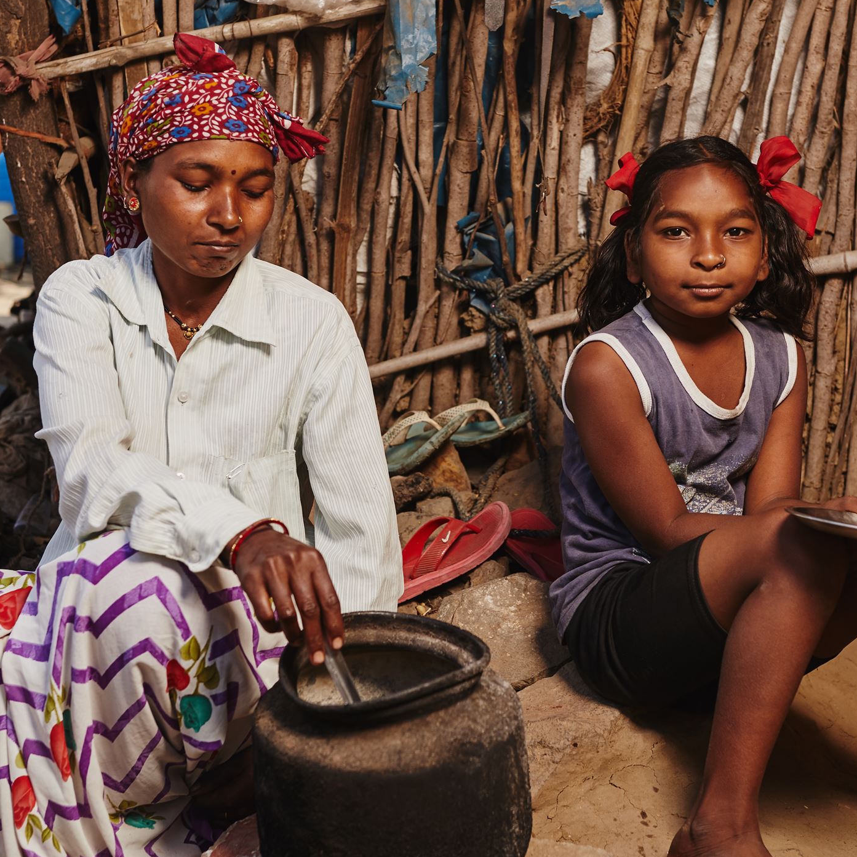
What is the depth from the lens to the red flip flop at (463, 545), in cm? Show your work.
Opposite edges: (403, 567), (512, 516)
True size across the view ≈ 29.4 cm
Size in pixels = √((512 - 403)² + (567 - 516)²) = 120 px
Focal length ≈ 1340 px
Distance = focal length × true size / size in pixels = 1340 × 29.4 / 120 = 328.3 cm
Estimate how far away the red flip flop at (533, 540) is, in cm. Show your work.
Opposite edges: (536, 510), (537, 578)
True size across the view ≈ 17.0 cm
Size in pixels = √((537 - 536)² + (578 - 510)²) = 68 px
Distance = focal length × true size / size in pixels = 1340 × 17.0 / 68 = 335.0 cm
